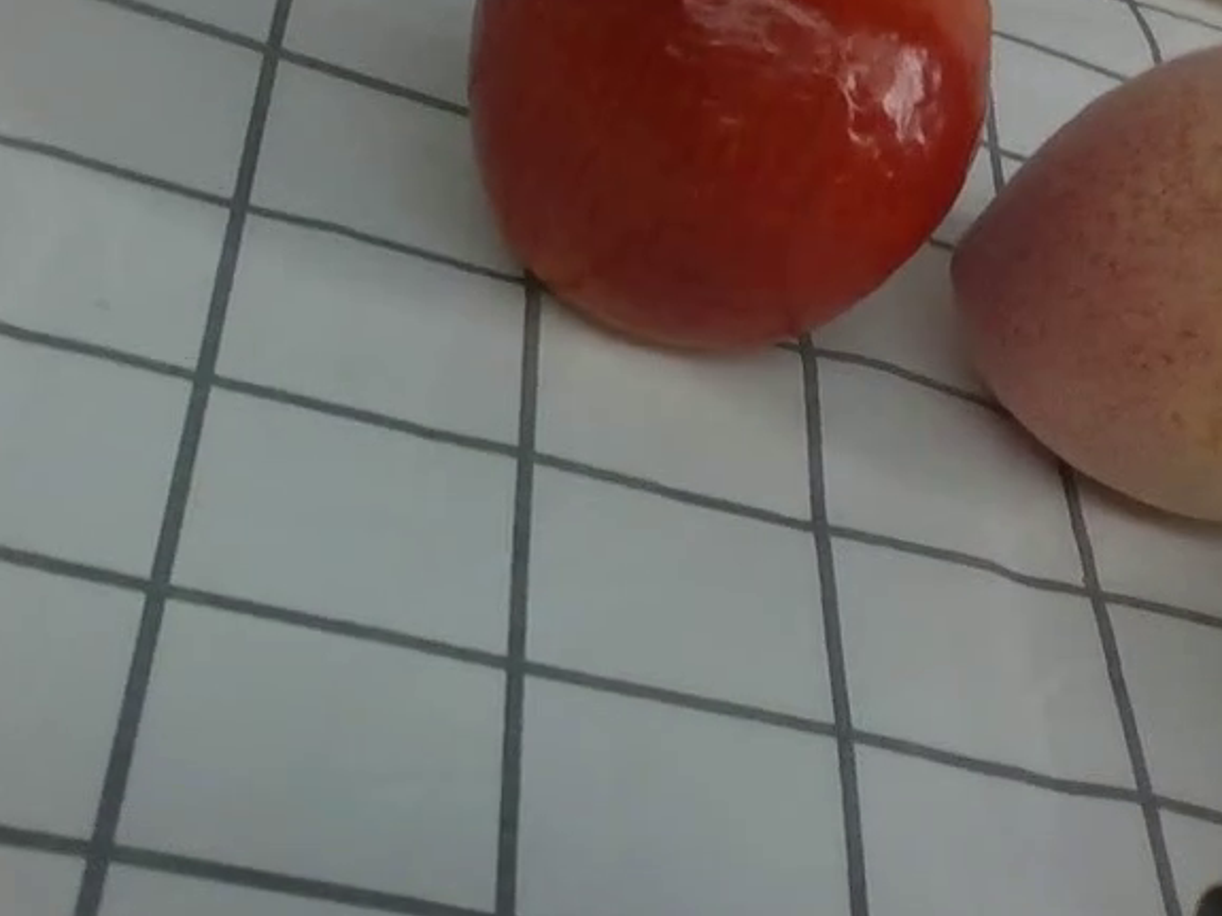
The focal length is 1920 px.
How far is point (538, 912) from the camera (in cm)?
22.0
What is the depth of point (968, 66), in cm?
26.3
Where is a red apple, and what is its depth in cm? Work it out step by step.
Pixel: (734, 15)
Opposite edges: (470, 76), (985, 76)
Size in pixels = 985 - 470 = 515 px
Physical size ≈ 7.2 cm
Distance = focal length * physical size / size in pixels = 1920 * 7.2 / 515 = 26.8 cm
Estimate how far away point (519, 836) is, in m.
0.23
